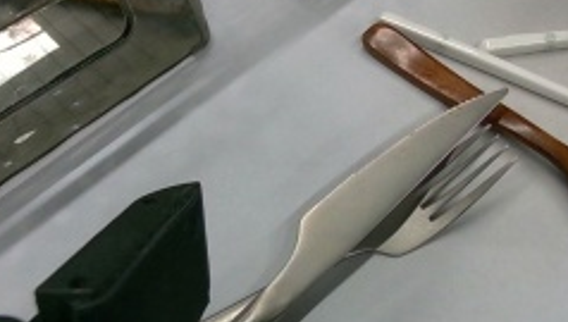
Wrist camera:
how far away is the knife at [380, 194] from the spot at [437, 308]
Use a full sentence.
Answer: distance from the spot at [437, 308] to the knife at [380, 194] is roughly 46mm
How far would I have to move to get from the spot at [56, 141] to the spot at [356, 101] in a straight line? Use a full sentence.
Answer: The actual distance between the spot at [56, 141] and the spot at [356, 101] is close to 124mm.
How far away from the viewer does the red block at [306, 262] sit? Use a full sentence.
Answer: I can't see the red block here.
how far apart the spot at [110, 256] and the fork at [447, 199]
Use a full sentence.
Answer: Between the spot at [110, 256] and the fork at [447, 199], the distance is 148mm.
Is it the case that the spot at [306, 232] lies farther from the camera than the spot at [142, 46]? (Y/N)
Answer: N
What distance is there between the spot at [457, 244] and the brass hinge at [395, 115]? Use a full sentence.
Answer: I don't see a brass hinge.
